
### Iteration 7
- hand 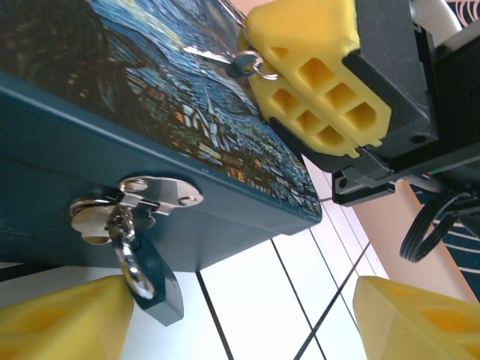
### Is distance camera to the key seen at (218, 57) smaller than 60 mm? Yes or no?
no

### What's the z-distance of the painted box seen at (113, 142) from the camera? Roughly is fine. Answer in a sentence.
From where the picture was taken, the painted box seen at (113, 142) is about 57 mm away.

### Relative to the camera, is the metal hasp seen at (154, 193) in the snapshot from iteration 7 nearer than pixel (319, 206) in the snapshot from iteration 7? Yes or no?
yes


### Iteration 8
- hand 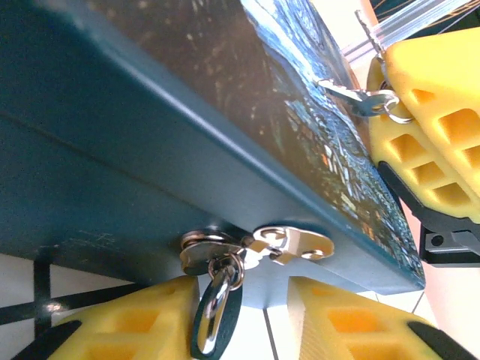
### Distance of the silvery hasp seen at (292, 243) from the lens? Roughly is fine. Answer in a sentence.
The distance from the camera to the silvery hasp seen at (292, 243) is 63 mm.


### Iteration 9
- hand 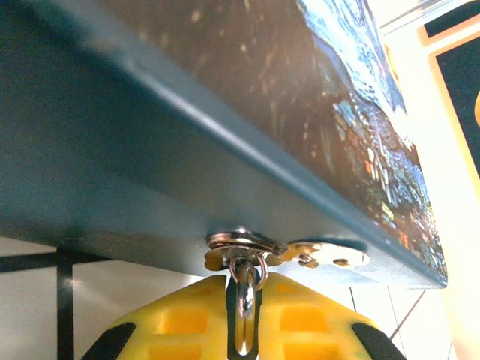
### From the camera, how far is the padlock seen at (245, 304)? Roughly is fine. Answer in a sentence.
Looking through the camera, the padlock seen at (245, 304) is about 67 mm away.

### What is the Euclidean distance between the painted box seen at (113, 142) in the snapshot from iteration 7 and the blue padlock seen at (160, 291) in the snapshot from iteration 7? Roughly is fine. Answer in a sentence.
In the real scene, the painted box seen at (113, 142) in the snapshot from iteration 7 and the blue padlock seen at (160, 291) in the snapshot from iteration 7 are separated by 46 mm, point to point.

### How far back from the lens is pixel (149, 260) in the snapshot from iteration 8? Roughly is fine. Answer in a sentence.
The distance between the lens and pixel (149, 260) in the snapshot from iteration 8 is 82 mm.

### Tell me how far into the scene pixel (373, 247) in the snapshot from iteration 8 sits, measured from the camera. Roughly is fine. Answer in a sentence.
From where the picture was taken, pixel (373, 247) in the snapshot from iteration 8 is about 73 mm away.

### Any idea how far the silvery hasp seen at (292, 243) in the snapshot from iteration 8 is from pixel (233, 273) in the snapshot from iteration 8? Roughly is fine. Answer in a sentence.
From the silvery hasp seen at (292, 243) in the snapshot from iteration 8 to pixel (233, 273) in the snapshot from iteration 8 it is 18 mm.

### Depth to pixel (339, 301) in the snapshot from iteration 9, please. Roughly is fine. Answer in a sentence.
Looking through the camera, pixel (339, 301) in the snapshot from iteration 9 is about 201 mm away.

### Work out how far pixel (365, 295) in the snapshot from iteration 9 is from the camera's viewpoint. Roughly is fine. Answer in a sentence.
Looking through the camera, pixel (365, 295) in the snapshot from iteration 9 is about 243 mm away.

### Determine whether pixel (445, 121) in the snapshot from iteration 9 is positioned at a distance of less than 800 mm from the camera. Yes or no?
yes

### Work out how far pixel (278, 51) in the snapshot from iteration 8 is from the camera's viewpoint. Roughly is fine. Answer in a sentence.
The distance from the camera to pixel (278, 51) in the snapshot from iteration 8 is 67 mm.

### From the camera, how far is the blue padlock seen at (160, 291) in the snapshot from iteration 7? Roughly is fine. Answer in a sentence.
The photo places the blue padlock seen at (160, 291) in the snapshot from iteration 7 at a depth of 83 mm.

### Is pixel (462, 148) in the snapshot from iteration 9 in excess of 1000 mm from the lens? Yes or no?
no

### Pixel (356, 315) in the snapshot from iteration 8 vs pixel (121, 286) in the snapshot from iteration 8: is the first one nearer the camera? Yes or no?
yes

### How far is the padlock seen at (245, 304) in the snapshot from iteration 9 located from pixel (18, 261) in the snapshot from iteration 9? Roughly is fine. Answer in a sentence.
The direct distance between the padlock seen at (245, 304) in the snapshot from iteration 9 and pixel (18, 261) in the snapshot from iteration 9 works out to 56 mm.

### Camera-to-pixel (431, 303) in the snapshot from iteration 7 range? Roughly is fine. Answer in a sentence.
Looking through the camera, pixel (431, 303) in the snapshot from iteration 7 is about 71 mm away.

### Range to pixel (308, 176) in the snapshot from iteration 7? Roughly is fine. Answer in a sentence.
The estimated depth of pixel (308, 176) in the snapshot from iteration 7 from the camera is 141 mm.

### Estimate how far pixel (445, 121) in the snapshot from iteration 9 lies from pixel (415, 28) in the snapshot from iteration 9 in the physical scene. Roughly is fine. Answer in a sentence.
Measured point to point, pixel (415, 28) in the snapshot from iteration 9 and pixel (445, 121) in the snapshot from iteration 9 are 211 mm apart.

